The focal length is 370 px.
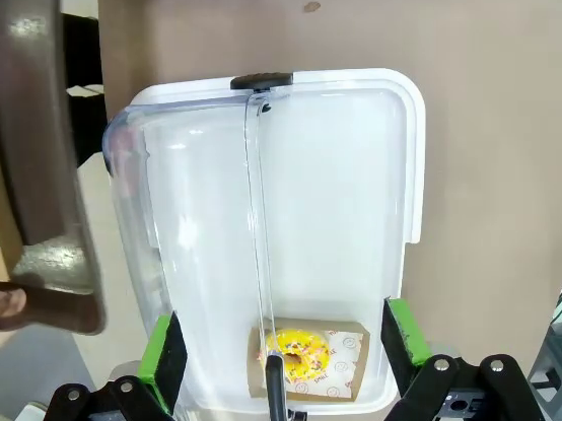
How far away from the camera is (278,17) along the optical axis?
33.2 centimetres

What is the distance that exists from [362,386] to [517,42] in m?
0.483

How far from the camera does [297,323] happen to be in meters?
0.435

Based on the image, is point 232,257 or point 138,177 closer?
point 138,177

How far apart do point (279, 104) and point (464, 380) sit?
1.031ft

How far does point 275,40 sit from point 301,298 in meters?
0.294

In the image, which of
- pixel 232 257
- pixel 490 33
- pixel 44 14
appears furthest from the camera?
pixel 232 257

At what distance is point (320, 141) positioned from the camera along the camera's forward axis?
36.7 centimetres

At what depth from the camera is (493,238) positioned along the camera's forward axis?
1.293 ft

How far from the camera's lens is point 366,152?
36.8cm

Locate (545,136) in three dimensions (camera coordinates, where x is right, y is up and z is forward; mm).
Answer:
(309, 84, 345)

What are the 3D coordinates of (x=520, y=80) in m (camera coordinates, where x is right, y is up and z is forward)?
(0.266, 0.141, 0.327)

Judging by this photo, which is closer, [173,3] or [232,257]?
[173,3]

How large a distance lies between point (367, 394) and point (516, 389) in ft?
1.496

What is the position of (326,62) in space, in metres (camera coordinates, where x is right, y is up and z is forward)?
(0.046, 0.147, 0.344)

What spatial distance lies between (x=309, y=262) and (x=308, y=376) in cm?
16.0

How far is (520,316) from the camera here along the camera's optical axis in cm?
43.0

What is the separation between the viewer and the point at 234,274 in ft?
1.416

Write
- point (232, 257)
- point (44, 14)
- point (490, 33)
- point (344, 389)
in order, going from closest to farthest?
1. point (44, 14)
2. point (490, 33)
3. point (232, 257)
4. point (344, 389)

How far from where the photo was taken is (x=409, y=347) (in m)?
0.105

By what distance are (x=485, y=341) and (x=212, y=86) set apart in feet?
1.594

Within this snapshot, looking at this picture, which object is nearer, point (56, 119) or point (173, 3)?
point (56, 119)

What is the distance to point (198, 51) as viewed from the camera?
35.0 cm
